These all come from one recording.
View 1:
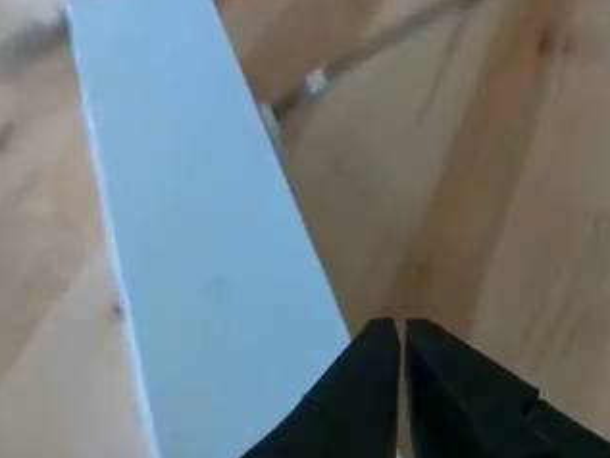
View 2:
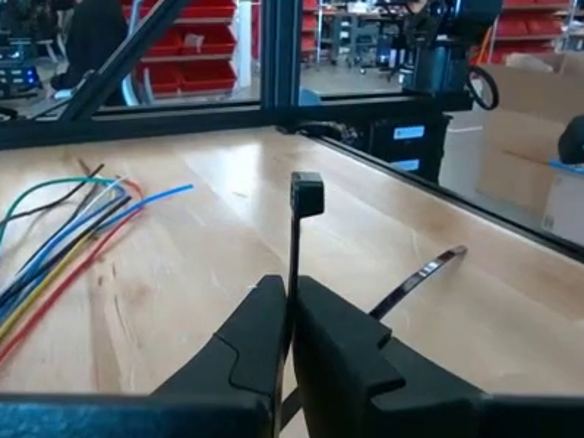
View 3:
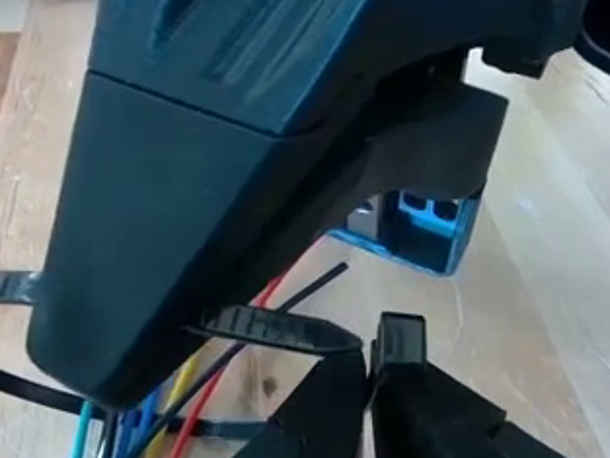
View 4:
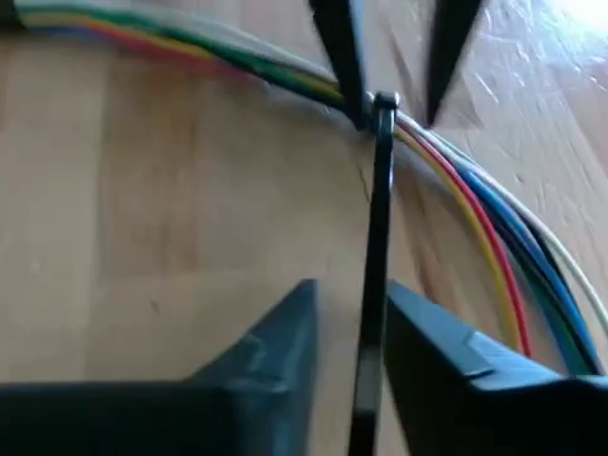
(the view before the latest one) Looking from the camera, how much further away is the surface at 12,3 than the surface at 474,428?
roughly 9.5 inches
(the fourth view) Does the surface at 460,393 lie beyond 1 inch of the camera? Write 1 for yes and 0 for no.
1
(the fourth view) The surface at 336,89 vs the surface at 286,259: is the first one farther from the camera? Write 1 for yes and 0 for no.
1
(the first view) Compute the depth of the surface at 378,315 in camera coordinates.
roughly 8.5 inches
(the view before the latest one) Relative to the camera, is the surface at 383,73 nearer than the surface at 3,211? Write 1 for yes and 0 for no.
1
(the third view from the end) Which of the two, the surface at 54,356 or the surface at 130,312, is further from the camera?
the surface at 130,312
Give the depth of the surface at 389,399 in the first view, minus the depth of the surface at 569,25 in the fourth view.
-4.6 inches
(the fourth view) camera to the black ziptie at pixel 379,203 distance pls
roughly 4.7 inches
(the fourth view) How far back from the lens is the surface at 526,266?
roughly 4.9 inches
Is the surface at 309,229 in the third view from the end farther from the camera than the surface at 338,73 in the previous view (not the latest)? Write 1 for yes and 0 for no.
1
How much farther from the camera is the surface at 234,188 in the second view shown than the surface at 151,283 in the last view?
9.2 inches
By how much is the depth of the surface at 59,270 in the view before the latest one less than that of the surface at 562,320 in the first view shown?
5.4 inches
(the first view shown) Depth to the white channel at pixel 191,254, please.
roughly 6.2 inches
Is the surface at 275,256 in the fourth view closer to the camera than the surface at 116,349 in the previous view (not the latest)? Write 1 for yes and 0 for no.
0
